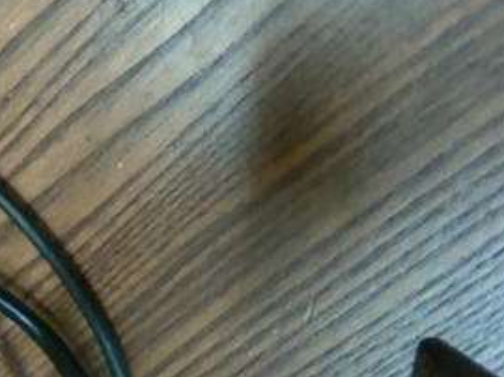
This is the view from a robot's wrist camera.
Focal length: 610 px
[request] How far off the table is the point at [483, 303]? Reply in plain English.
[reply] Its height is 0.0 centimeters.
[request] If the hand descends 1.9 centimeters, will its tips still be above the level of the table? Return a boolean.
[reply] true
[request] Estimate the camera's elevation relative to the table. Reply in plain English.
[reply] The camera is at 13.0 centimeters.
